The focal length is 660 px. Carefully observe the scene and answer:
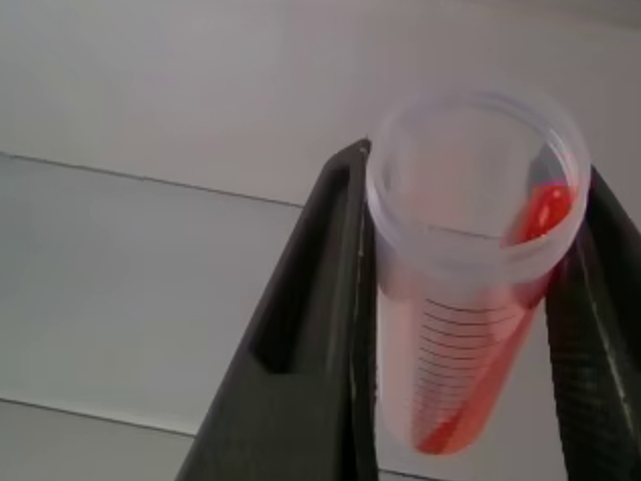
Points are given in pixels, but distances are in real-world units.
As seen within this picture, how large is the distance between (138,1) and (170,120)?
7.48 inches

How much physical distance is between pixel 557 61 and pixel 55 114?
76.2 cm

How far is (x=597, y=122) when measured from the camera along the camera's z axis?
2.738 feet

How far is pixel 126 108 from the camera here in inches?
39.96

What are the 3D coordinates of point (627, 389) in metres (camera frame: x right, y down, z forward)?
(0.036, 0.017, 0.074)

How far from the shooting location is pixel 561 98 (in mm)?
823

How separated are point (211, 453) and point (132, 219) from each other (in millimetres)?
1100

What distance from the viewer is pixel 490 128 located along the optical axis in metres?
0.102

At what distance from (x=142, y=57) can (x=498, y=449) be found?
80.2 centimetres

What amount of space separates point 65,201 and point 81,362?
271mm

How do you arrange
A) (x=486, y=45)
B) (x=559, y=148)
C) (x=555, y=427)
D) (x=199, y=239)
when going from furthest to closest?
(x=199, y=239), (x=555, y=427), (x=486, y=45), (x=559, y=148)

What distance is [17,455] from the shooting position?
1119 mm

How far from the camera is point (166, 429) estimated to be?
44.23 inches

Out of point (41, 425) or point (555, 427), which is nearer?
point (555, 427)

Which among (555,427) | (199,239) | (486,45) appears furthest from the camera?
(199,239)

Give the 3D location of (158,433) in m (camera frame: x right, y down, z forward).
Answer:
(-0.259, 0.312, 1.124)

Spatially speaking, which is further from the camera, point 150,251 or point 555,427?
point 150,251

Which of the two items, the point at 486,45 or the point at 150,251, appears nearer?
the point at 486,45

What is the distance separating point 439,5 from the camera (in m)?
0.781

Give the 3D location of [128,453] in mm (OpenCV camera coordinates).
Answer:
(-303, 339, 1111)

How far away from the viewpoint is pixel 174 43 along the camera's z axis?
91.3 cm

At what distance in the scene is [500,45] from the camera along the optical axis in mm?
795

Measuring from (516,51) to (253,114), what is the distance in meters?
0.389
